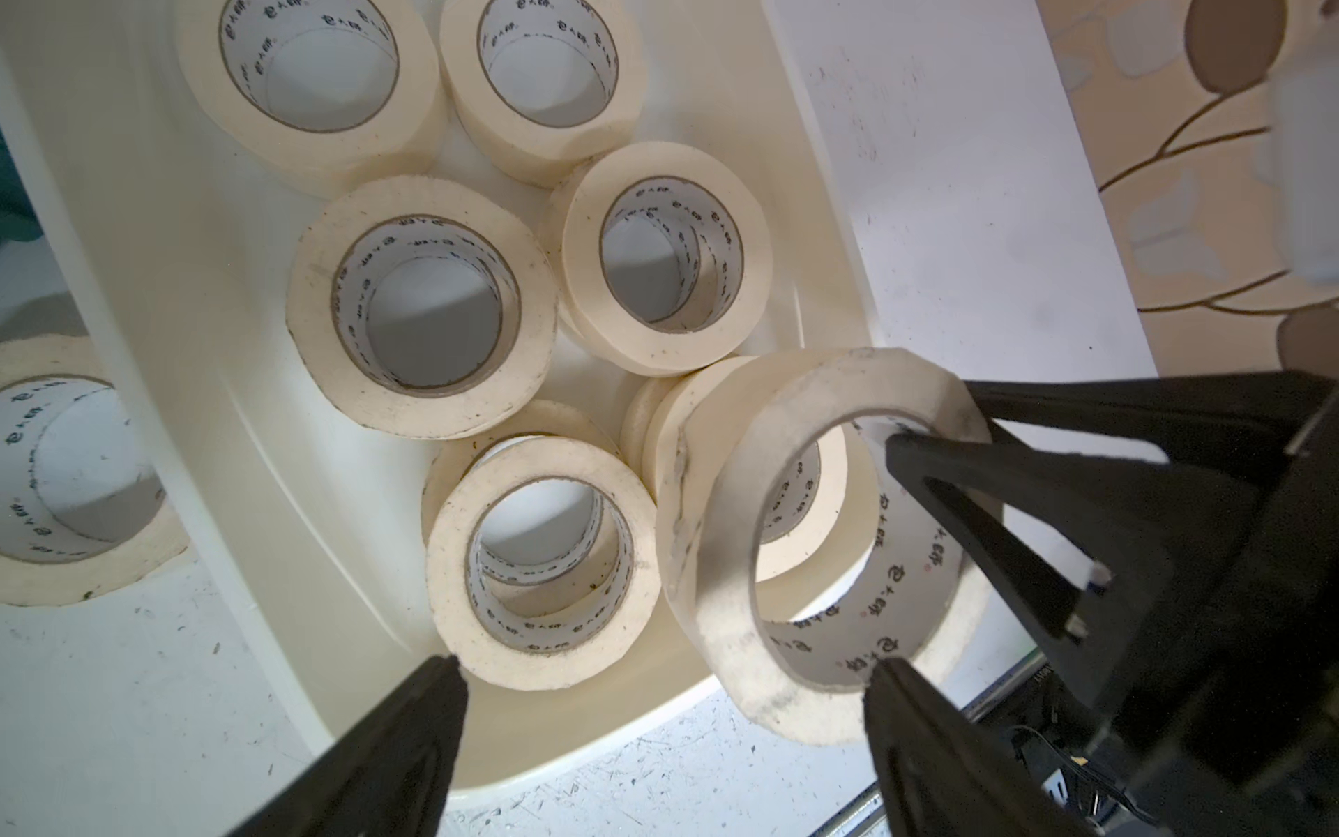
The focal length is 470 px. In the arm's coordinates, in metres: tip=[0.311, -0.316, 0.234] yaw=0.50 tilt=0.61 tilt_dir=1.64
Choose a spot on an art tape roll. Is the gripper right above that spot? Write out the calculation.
Art tape roll: at (397, 222)
Going straight down, the gripper lands at: (572, 528)
Gap right in the picture: about -0.089 m
Gap up in the picture: about 0.144 m
Picture right, in the arm's axes = (cos(yaw), sin(yaw)) = (cos(0.50), sin(0.50)) = (0.878, 0.479)
Picture up, in the arm's axes = (-sin(yaw), cos(yaw)) = (-0.479, 0.878)
Move = gap right * picture right + gap up * picture up = -0.089 * (0.878, 0.479) + 0.144 * (-0.479, 0.878) = (-0.147, 0.084) m
Goal = tip + move = (0.311, -0.316) + (-0.147, 0.084) = (0.164, -0.232) m
Length of the move = sqrt((-0.147)^2 + 0.084^2) = 0.169 m
Lined up (within 0.02 m)? 0.169 >= 0.02, so no
